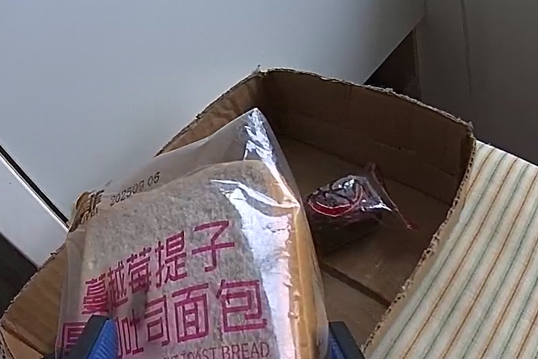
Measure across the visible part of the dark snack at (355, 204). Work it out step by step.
Real span ≈ 3.6 cm
Opposite edges: (347, 175), (365, 235)
Span in the image = sqrt((365 - 347)^2 + (235 - 175)^2) = 63 px
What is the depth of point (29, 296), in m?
0.237
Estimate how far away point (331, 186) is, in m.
0.229
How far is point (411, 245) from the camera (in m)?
0.228
